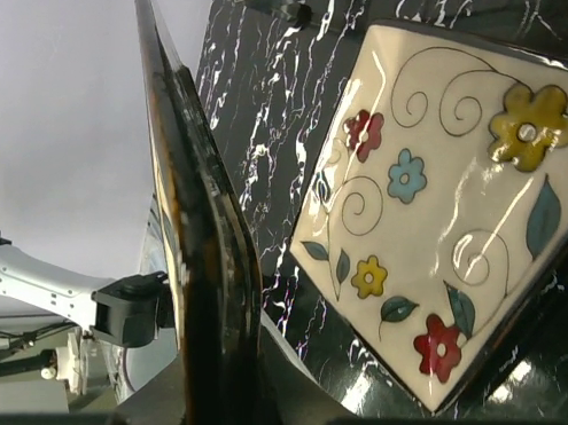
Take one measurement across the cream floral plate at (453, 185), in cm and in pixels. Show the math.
Real size ≈ 20.7 cm
Edge pixels: (385, 363), (508, 48)
Size in pixels = √((508 - 385)² + (363 - 48)²) = 338 px
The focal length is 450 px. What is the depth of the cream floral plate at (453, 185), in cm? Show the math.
Depth = focal length × real size / size in pixels = 450 × 20.7 / 338 = 27.6 cm
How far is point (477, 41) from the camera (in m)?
0.26
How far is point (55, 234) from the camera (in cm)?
83.0
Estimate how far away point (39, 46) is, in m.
0.65
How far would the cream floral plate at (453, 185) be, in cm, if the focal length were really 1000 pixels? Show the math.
Depth = focal length × real size / size in pixels = 1000 × 20.7 / 338 = 61.2 cm
